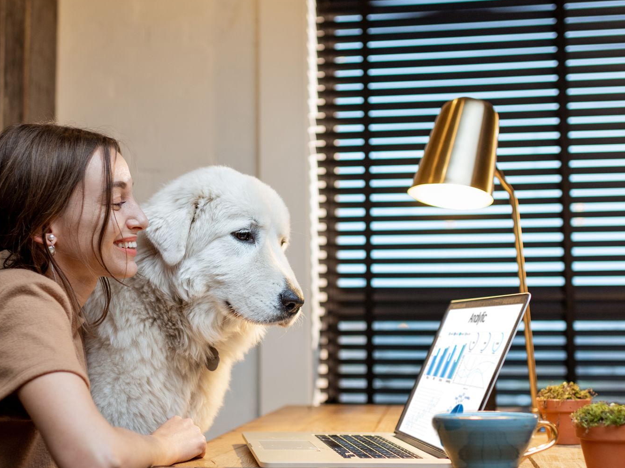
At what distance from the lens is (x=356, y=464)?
3.48ft

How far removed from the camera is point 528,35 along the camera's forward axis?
2944 mm

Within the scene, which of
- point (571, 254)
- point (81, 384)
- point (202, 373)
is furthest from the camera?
point (571, 254)

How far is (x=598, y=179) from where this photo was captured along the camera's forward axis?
9.35 feet

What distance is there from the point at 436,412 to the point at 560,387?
0.32 meters

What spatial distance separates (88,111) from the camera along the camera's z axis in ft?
9.56

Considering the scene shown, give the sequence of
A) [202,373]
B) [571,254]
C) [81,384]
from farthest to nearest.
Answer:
[571,254]
[202,373]
[81,384]

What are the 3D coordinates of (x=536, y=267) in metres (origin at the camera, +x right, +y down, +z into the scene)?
(0.90, 0.14, 2.81)

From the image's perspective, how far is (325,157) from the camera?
115 inches

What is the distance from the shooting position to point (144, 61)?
2900 millimetres

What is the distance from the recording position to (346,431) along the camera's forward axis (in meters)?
1.60

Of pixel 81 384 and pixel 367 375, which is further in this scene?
pixel 367 375

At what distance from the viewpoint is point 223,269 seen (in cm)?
171

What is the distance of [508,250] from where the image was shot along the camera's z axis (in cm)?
282

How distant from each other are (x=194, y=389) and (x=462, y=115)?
90 cm

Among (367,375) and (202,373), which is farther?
(367,375)

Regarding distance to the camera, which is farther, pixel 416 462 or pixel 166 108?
pixel 166 108

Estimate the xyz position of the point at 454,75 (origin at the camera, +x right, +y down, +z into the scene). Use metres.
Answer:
(0.59, -0.66, 2.92)

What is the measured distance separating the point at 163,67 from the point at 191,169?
46 centimetres

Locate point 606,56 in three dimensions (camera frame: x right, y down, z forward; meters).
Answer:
(1.18, -0.71, 2.86)

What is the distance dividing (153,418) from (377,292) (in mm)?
1515

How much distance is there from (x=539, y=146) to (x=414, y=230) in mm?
614

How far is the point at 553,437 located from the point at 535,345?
1.65 m
